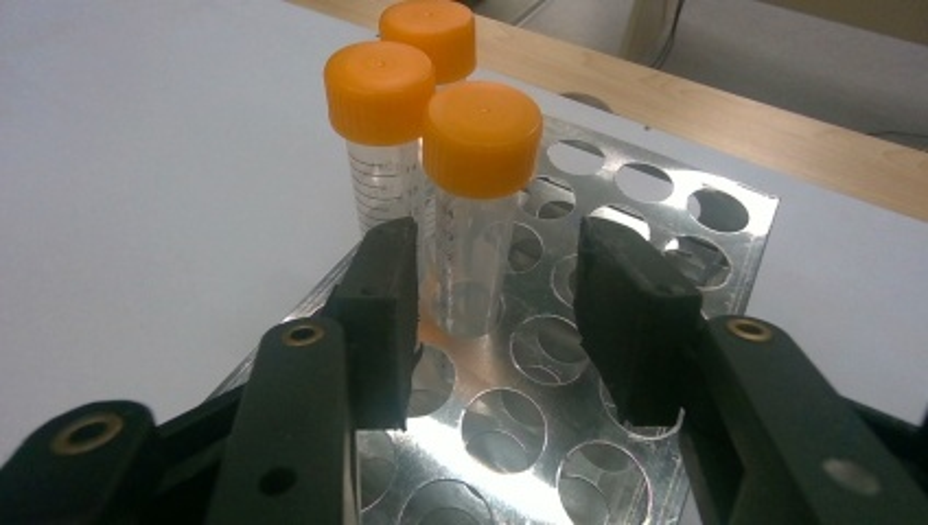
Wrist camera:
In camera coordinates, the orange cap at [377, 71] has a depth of 0.09 metres.
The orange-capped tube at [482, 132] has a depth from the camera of 0.08 metres.
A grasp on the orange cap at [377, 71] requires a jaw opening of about 0.02 metres.
